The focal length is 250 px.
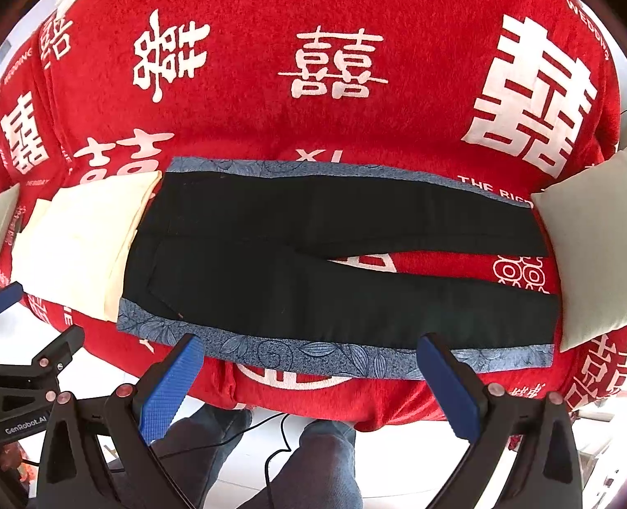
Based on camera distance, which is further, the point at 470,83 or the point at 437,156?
the point at 437,156

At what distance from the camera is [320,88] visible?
15.22 inches

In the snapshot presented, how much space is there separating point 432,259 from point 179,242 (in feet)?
1.44

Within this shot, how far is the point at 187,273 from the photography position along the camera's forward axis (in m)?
0.39

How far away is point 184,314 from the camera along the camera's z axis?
36.5 cm

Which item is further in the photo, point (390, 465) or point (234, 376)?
point (390, 465)

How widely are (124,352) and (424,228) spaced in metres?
0.61

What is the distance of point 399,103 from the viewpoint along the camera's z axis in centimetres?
39.0

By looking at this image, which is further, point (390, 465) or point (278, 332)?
point (390, 465)

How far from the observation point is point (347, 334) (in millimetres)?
351

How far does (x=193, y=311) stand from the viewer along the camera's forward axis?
368 mm

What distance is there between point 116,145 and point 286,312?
25.52 inches

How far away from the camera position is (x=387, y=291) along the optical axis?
1.210 ft

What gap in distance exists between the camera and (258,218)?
428 millimetres

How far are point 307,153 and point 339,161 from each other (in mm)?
71

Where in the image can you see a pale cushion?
(595, 246)

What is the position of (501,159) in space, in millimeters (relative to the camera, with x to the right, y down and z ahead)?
(433, -224, 437)

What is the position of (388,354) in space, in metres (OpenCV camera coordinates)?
(0.111, 0.146, 0.340)
